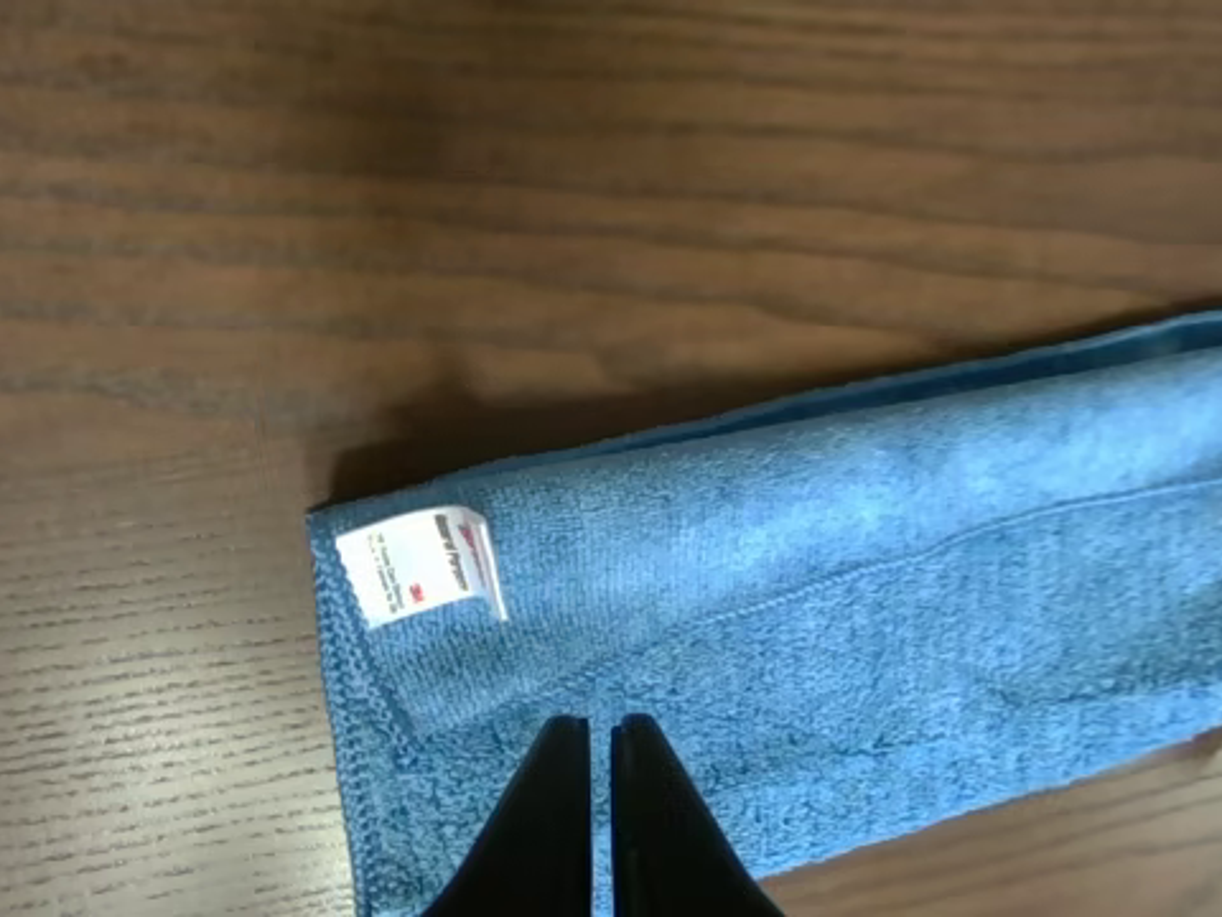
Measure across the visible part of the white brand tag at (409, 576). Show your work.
Real span ≈ 2.8 cm
Opposite edges: (353, 589), (493, 558)
Span in the image = √((493 − 353)² + (589 − 558)²) = 143 px
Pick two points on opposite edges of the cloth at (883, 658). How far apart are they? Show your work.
Real span ≈ 12.2 cm
Opposite edges: (830, 391), (917, 826)
Span in the image = √((917 − 830)² + (826 − 391)²) = 444 px
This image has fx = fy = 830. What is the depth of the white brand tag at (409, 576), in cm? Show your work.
Distance from the camera = focal length × real span / span in the image = 830 × 2.8 / 143 = 16.3 cm
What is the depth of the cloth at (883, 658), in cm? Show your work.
Distance from the camera = focal length × real span / span in the image = 830 × 12.2 / 444 = 22.8 cm
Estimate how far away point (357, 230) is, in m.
0.183
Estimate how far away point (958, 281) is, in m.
0.225
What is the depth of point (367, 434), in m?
0.188
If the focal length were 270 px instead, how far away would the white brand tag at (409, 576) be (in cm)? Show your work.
Distance from the camera = focal length × real span / span in the image = 270 × 2.8 / 143 = 5.3 cm
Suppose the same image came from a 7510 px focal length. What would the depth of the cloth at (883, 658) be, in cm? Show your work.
Distance from the camera = focal length × real span / span in the image = 7510 × 12.2 / 444 = 206.4 cm
